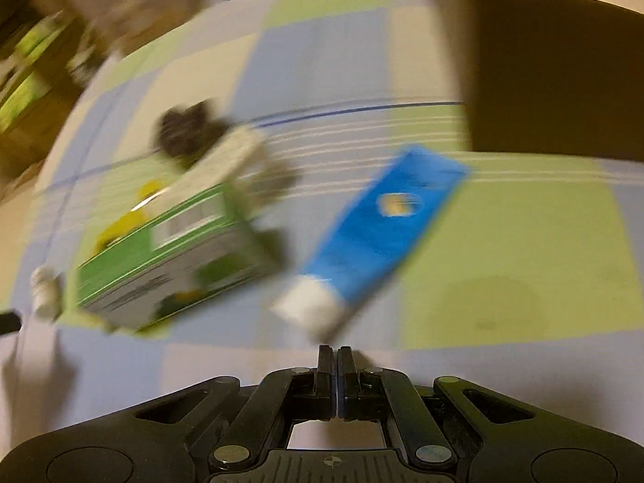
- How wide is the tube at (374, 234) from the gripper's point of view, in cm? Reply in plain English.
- The physical width of the tube at (374, 234) comes out to 4.1cm.
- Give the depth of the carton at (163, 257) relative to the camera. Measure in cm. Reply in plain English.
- The carton at (163, 257) has a depth from the camera of 15.8cm.
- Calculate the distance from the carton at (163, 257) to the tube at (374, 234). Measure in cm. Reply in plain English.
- Measured in 3D, the distance from the carton at (163, 257) to the tube at (374, 234) is 11.0cm.
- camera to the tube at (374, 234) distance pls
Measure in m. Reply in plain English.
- The distance from the camera to the tube at (374, 234) is 0.181m.
